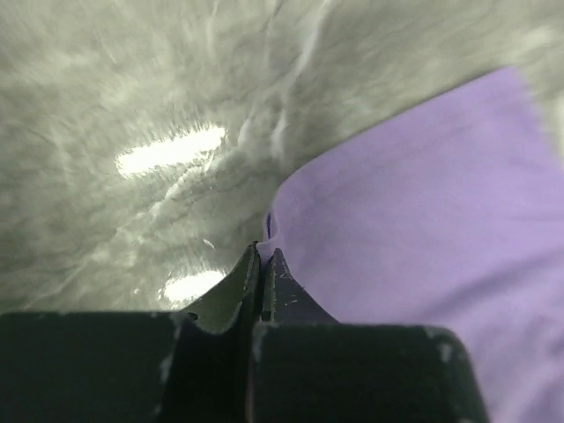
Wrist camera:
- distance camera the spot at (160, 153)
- 15.4 centimetres
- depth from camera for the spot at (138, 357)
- 3.1 centimetres
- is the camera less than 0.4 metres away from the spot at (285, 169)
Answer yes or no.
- yes
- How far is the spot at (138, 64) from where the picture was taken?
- 14.4 centimetres
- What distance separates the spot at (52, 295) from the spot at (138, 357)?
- 16.9 centimetres
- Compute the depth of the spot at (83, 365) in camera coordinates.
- 3.1 centimetres
